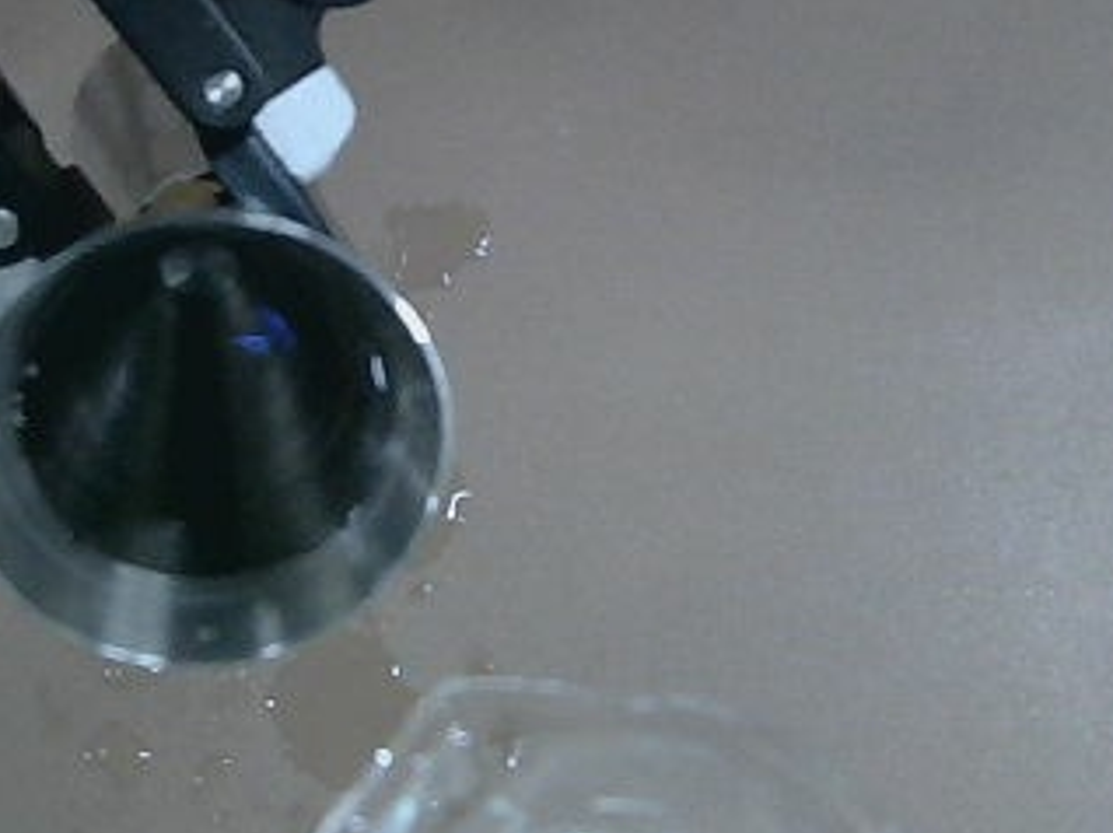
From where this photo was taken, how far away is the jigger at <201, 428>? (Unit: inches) 6.6 inches
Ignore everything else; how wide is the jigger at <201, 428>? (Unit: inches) 1.8 inches
